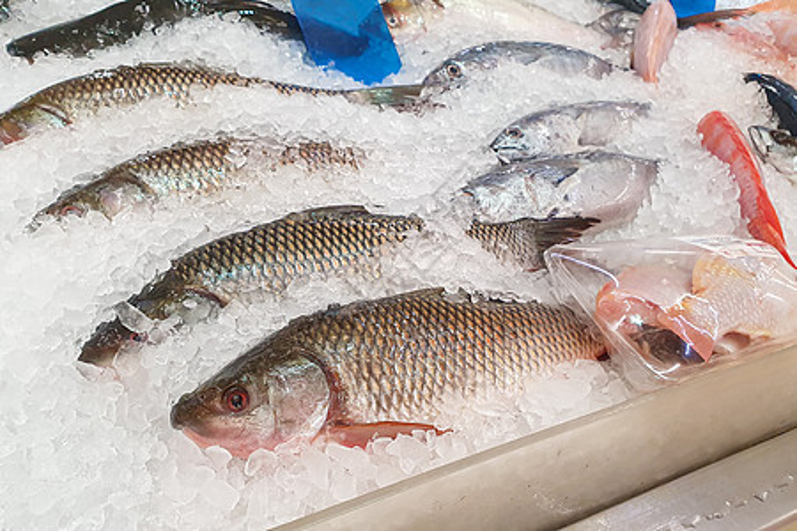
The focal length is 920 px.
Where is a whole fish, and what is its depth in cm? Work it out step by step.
Position in the image: (378, 369)
Opposite edges: (172, 418), (583, 323)
Apparent size = √((583 - 172)² + (418 - 323)²) = 422 px
True size ≈ 32.7 cm
Distance = focal length · true size / apparent size = 920 · 32.7 / 422 = 71.3 cm
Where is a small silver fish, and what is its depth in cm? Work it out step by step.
Position in the image: (516, 53)
Opposite edges: (429, 73), (608, 62)
Apparent size = √((608 - 429)² + (73 - 62)²) = 179 px
True size ≈ 23.2 cm
Distance = focal length · true size / apparent size = 920 · 23.2 / 179 = 119.2 cm
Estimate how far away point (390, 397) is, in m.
0.71
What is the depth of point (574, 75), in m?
1.18
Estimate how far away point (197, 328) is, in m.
0.76
